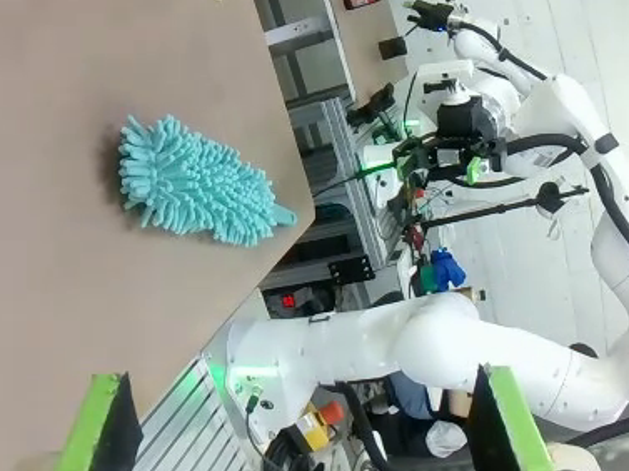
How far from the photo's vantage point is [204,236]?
2.305 feet

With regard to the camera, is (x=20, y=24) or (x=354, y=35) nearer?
(x=20, y=24)

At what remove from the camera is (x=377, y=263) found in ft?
6.759

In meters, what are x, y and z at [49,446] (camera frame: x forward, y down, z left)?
(0.426, 0.167, 0.207)

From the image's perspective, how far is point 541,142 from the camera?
0.824m

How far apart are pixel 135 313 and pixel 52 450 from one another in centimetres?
16.9

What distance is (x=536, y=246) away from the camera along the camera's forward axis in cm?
330.0

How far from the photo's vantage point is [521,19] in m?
2.873

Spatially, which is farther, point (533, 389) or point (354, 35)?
point (354, 35)

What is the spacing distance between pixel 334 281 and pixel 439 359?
55.43 inches

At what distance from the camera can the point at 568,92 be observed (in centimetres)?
82.2

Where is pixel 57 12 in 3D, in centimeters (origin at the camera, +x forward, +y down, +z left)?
(51.5, -21.2, 24.4)

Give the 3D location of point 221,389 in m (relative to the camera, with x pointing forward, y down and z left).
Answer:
(0.908, 0.238, 0.143)

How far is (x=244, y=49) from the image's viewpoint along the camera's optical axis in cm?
90.2

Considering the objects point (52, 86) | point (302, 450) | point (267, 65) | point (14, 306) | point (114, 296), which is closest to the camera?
point (14, 306)

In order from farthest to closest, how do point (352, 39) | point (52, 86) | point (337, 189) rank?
point (337, 189), point (352, 39), point (52, 86)

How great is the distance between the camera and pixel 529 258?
333.5 centimetres

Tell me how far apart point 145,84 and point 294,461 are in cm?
75.9

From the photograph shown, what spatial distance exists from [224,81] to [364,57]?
3.996 feet

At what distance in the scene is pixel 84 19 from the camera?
0.550m

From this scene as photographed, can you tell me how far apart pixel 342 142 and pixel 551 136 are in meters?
1.140

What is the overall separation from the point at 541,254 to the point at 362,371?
2696 millimetres

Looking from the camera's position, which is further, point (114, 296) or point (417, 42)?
point (417, 42)
